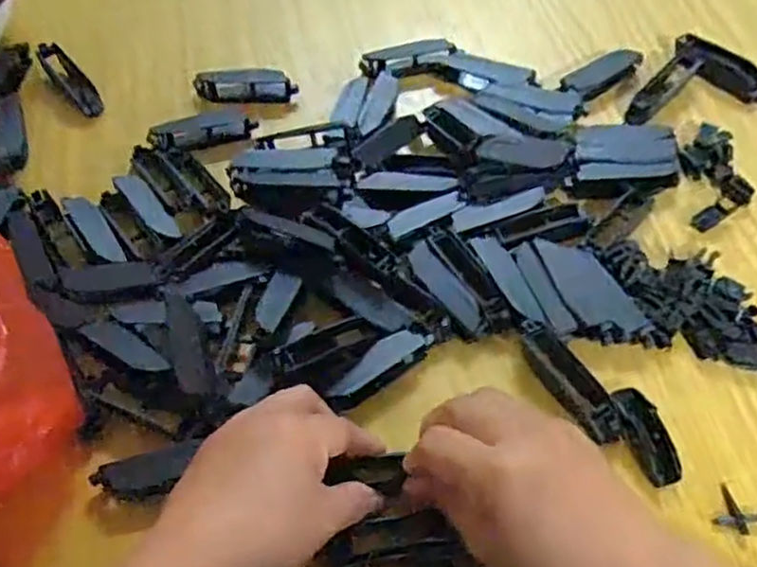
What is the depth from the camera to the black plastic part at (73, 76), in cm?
53.0
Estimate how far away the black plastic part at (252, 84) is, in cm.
52.8
